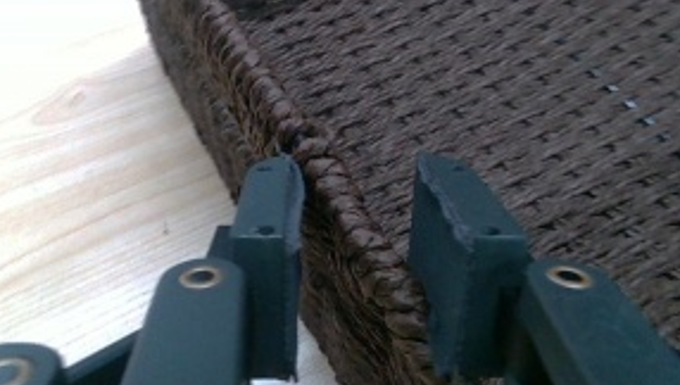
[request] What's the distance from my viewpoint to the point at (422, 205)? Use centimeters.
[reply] The point at (422, 205) has a depth from the camera of 9.6 cm.
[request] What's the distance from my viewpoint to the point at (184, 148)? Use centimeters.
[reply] The point at (184, 148) has a depth from the camera of 24.2 cm.
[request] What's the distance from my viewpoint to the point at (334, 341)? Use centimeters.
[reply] The point at (334, 341) has a depth from the camera of 16.6 cm.
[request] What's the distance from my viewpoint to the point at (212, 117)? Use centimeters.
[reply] The point at (212, 117) has a depth from the camera of 19.4 cm.
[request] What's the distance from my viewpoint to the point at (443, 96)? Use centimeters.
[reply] The point at (443, 96) has a depth from the camera of 24.6 cm.
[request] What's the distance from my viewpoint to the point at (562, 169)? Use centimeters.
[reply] The point at (562, 169) has a depth from the camera of 22.5 cm.
